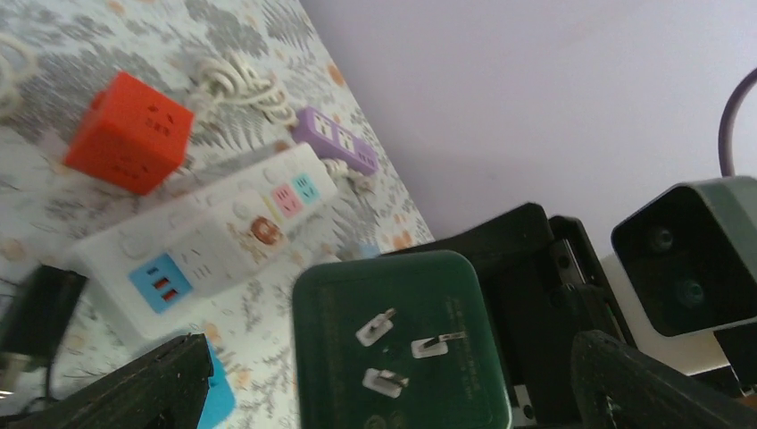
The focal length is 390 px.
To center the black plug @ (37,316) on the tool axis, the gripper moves 18.5 cm left and 6.4 cm down.
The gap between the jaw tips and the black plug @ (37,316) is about 21.5 cm.
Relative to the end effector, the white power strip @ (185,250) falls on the left.
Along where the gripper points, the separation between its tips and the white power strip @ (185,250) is 15.9 cm.
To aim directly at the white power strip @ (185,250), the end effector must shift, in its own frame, down.
